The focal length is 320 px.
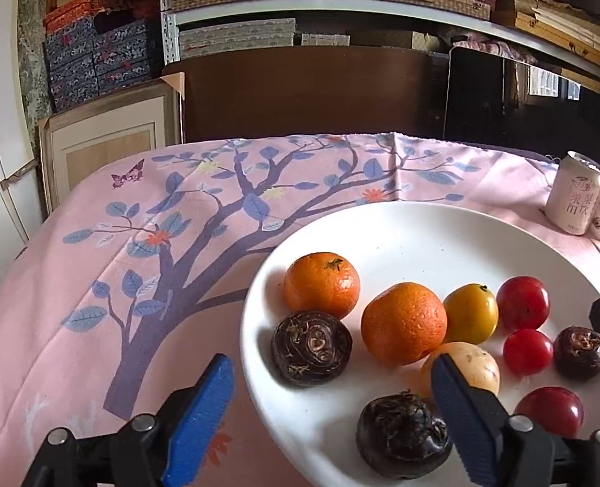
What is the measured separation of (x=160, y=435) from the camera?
0.213 feet

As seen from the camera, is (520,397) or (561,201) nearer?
(520,397)

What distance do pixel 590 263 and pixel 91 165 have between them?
1.359 meters

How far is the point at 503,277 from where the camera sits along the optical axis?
225mm

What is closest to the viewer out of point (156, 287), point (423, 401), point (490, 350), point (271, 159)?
point (423, 401)

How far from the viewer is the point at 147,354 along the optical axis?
18.8 centimetres

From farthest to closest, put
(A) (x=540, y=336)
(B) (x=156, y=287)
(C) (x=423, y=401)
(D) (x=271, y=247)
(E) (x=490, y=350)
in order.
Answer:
(D) (x=271, y=247) → (B) (x=156, y=287) → (E) (x=490, y=350) → (A) (x=540, y=336) → (C) (x=423, y=401)

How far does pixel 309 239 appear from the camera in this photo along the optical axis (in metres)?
0.229

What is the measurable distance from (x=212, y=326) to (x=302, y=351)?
0.082 meters

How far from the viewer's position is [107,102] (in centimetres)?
91.5

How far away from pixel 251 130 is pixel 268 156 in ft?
2.222

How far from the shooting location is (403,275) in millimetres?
233

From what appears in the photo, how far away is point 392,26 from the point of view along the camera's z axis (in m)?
0.937

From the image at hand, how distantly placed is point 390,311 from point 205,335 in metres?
0.121

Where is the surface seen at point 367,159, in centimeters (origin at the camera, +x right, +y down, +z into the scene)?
(8.6, -11.1, 40.4)

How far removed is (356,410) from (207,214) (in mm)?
240

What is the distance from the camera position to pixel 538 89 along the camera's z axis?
804 millimetres

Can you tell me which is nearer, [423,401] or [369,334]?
[423,401]

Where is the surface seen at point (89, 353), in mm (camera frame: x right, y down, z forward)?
(-153, 73, 185)

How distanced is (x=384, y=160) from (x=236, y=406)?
0.347m

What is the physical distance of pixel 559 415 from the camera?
0.096 meters

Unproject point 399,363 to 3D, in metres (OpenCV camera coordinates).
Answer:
(0.050, 0.060, 0.149)
